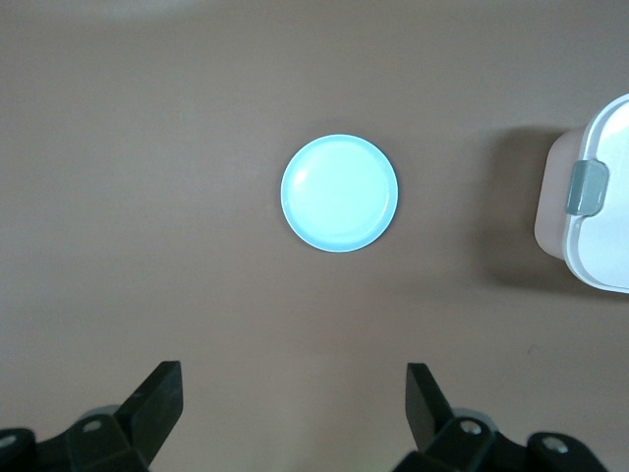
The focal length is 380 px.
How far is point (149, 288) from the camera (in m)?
0.665
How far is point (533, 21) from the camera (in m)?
0.570
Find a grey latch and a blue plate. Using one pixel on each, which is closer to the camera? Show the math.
Grey latch: pixel (587, 188), depth ≈ 44.7 cm
Blue plate: pixel (339, 194), depth ≈ 61.2 cm
Compare the depths: 44.7 < 61.2
Closer: grey latch
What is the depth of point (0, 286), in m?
0.684
